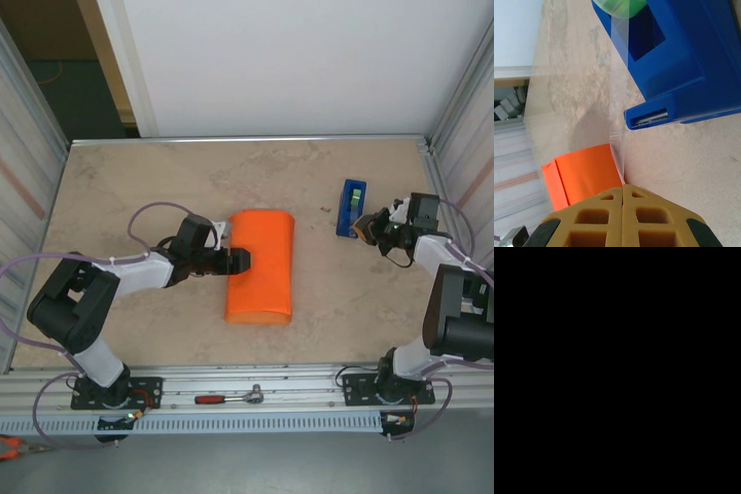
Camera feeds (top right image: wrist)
how far between the surface at (x=519, y=237) and the dispenser seen at (x=696, y=67)
Reply in plain English.
roughly 38 cm
How far away does the dispenser seen at (x=696, y=67) sit from the point where this was shot? Reply in plain English.
10 cm, roughly.
Give me the depth of the surface at (x=666, y=156). Reply in plain English.
Looks like 20 cm.
i need the depth for the paper seen at (x=583, y=172)
Reply in plain English.
Somewhere near 25 cm.
Measure how much further back the surface at (x=519, y=237) is relative to the surface at (x=585, y=165). Reply in plain English.
It's 9 cm farther away.
